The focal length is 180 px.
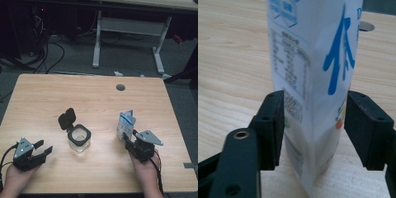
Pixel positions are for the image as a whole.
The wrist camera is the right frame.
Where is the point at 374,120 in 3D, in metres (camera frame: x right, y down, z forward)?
(0.032, 0.009, 0.073)

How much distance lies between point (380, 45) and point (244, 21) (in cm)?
27.3

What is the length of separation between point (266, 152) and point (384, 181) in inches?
4.80

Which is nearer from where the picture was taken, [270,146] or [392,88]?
[270,146]

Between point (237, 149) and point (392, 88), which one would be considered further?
point (392, 88)

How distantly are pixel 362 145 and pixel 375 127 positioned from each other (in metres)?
0.01

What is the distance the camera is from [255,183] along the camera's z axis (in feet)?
0.16

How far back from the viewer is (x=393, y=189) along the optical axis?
0.217ft

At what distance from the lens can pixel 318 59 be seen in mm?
77

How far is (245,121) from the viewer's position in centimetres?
19.4

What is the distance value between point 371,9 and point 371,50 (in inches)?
53.30

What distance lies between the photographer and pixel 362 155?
0.270 ft

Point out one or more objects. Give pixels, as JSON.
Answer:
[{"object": "carton", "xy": [312, 82]}]

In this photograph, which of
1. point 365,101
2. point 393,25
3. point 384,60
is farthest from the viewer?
point 393,25

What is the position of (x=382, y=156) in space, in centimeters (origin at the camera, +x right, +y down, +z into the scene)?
(3.7, 2.5, 7.7)

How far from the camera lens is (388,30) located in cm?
34.3

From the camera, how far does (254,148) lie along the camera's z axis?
0.06m

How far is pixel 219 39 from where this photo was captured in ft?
1.06
